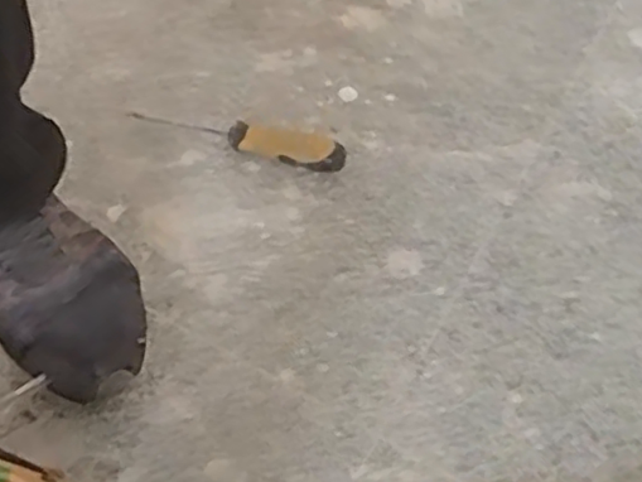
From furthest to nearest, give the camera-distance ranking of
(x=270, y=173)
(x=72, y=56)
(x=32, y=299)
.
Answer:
(x=72, y=56) > (x=270, y=173) > (x=32, y=299)

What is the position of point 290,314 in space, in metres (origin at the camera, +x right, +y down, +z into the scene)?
(-0.024, 0.059, 0.588)

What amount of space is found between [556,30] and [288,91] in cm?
28.7

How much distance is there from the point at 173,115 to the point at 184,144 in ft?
0.121

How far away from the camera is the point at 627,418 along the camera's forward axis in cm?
53.1

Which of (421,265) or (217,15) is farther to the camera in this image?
(217,15)

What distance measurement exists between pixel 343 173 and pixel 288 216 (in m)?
0.064

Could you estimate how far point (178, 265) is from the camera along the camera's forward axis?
0.615 m

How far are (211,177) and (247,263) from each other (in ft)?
0.322

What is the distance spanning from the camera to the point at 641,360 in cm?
55.6

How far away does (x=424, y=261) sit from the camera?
0.612 m

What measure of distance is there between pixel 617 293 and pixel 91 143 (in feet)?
1.576

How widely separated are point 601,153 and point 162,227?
39.8 cm

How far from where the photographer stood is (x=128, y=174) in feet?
2.188

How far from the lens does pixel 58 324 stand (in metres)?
0.535

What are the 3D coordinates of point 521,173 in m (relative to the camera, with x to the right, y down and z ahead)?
(0.180, -0.060, 0.656)

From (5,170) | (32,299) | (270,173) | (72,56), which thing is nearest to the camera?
(5,170)

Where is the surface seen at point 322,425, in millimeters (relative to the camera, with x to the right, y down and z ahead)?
(1, 135, 539)

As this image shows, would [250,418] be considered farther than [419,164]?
No

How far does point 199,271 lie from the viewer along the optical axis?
0.611m

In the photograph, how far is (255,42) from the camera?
0.754m

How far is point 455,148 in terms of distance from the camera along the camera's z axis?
67.6 cm

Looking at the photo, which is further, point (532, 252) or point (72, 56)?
point (72, 56)
